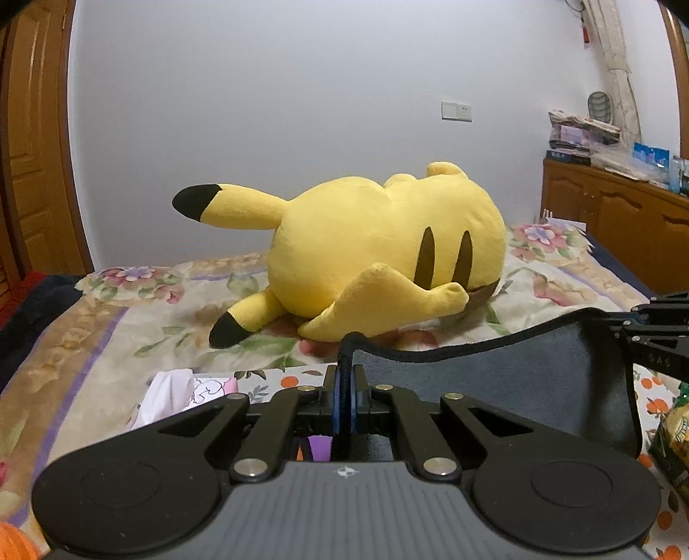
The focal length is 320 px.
What's the depth to the towel @ x=508, y=388?
203 millimeters.
Along the viewing direction, how far away is the tissue box @ x=181, y=396?
234 millimeters.
please estimate depth for the large yellow plush toy @ x=379, y=254
425 millimeters.
I'd like the distance from the camera to pixel x=132, y=259.
1399 millimeters.
Let me know the depth of pixel x=572, y=493.
42 millimeters.
Looking from the camera, how much further away is pixel x=302, y=166 than pixel x=367, y=321?
967 millimeters.
